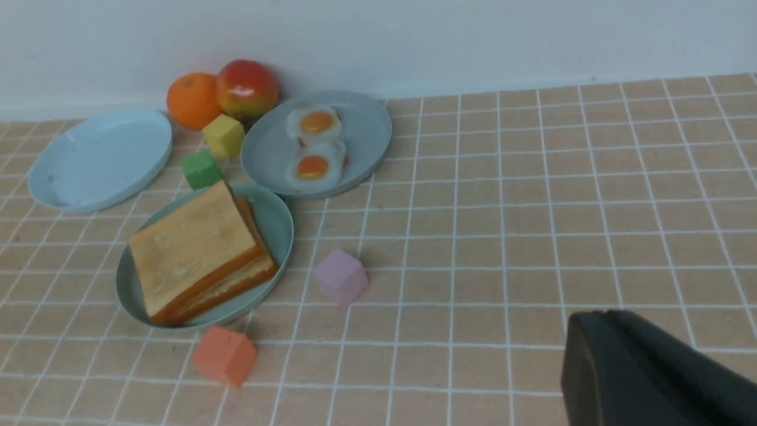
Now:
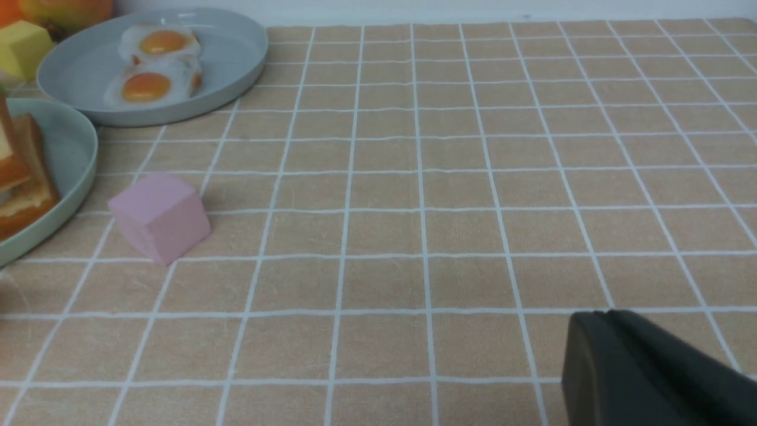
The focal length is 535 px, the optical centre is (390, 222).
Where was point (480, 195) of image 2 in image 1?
[545, 256]
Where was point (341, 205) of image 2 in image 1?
[449, 264]
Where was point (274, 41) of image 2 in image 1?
[394, 114]
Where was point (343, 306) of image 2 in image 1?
[453, 341]
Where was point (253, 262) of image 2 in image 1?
[396, 308]
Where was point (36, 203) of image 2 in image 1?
[265, 268]
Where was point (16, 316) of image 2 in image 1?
[266, 342]
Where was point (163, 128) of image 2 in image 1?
[327, 199]
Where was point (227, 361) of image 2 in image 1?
[389, 374]
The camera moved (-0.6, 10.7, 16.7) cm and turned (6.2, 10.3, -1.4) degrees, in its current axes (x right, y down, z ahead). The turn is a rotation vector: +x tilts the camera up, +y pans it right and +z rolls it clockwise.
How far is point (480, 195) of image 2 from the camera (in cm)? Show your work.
Match in image 1: (545, 256)
Lens distortion: small
Corrected for the turn = (545, 256) rotated by (-6.2, -10.3, 1.4) degrees = (445, 315)
Disparity in y = 315 − 195 = 120 px
Pixels from centre = 315 − 222 = 93 px
Depth = (focal length × move down − pixels from centre × move ahead) / disparity = (535 × 10.7 − 93 × 16.7) / 120 = (5724.5 − 1553.1) / 120 = 4171.4 / 120 = 34.8 cm
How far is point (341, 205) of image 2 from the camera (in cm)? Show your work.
Match in image 1: (449, 264)
Lens distortion: small
Corrected for the turn = (449, 264) rotated by (-6.2, -10.3, 1.4) degrees = (351, 323)
Disparity in y = 323 − 205 = 118 px
Pixels from centre = 323 − 222 = 101 px
Depth = (focal length × move down − pixels from centre × move ahead) / disparity = (535 × 10.7 − 101 × 16.7) / 118 = (5724.5 − 1686.7) / 118 = 4037.8 / 118 = 34.2 cm
